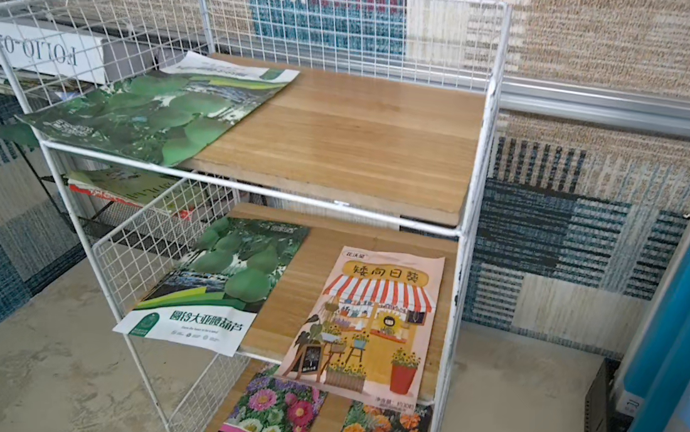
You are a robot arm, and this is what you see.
Depth to the spot at x=431, y=44, please. Answer in a sentence. Answer: The spot at x=431, y=44 lies at roughly 529 mm from the camera.
Depth to the spot at x=365, y=91, please. Answer in a sentence. Answer: The spot at x=365, y=91 lies at roughly 383 mm from the camera.
Depth to the spot at x=15, y=186, please. Answer in a sentence. Answer: The spot at x=15, y=186 lies at roughly 826 mm from the camera.
Depth to the spot at x=458, y=66, please. Answer in a sentence. Answer: The spot at x=458, y=66 lies at roughly 529 mm from the camera.
Depth to the spot at x=21, y=299, please. Answer in a sentence. Answer: The spot at x=21, y=299 lies at roughly 867 mm from the camera.
Depth to the spot at x=482, y=76, please. Answer in a sentence. Answer: The spot at x=482, y=76 lies at roughly 504 mm from the camera.
What distance separates the spot at x=21, y=299 from the spot at x=482, y=76? Answer in a sentence. Answer: The direct distance between the spot at x=21, y=299 and the spot at x=482, y=76 works out to 897 mm.
How far is it from the spot at x=365, y=91 over to the spot at x=458, y=66? Answer in a sentence. Answer: The actual distance between the spot at x=365, y=91 and the spot at x=458, y=66 is close to 206 mm.
